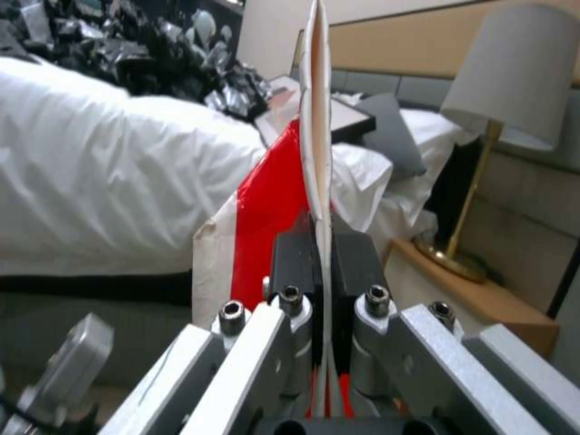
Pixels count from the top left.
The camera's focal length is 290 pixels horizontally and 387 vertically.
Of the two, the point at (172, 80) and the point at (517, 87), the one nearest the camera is the point at (517, 87).
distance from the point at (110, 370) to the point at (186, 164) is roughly 0.46 metres
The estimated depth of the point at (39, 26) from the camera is 0.94 metres.
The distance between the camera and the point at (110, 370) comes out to 0.74 metres.
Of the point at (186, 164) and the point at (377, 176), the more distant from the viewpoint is the point at (377, 176).
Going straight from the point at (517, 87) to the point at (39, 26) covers 1.42 metres.
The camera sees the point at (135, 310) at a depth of 0.72 metres.
